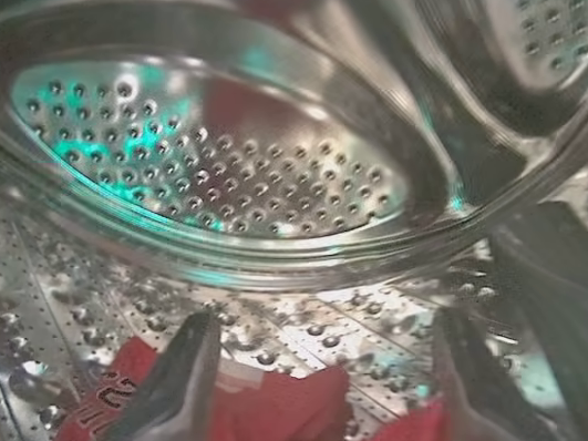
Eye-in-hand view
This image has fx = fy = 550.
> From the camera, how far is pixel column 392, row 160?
Approximately 420 mm.
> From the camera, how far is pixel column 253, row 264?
Approximately 434 mm.
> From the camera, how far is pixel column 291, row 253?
Approximately 441 mm.
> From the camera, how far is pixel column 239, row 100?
Approximately 405 mm.
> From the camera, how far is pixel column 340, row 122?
Approximately 409 mm.
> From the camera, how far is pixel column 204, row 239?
Approximately 434 mm.
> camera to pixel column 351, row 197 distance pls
Approximately 429 mm.
